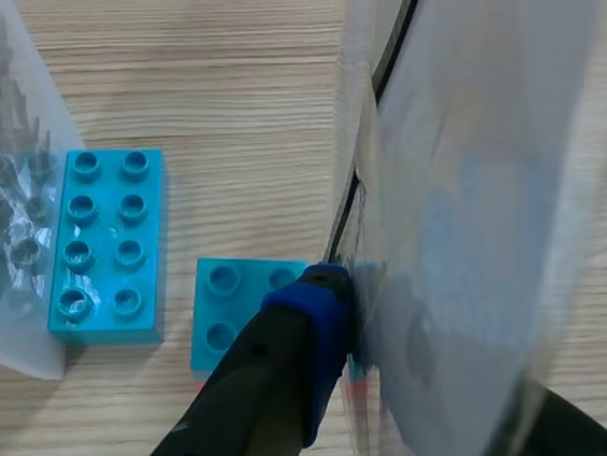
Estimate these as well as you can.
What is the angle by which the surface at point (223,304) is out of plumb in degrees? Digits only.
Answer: 80
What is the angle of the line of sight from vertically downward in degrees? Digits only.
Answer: 25
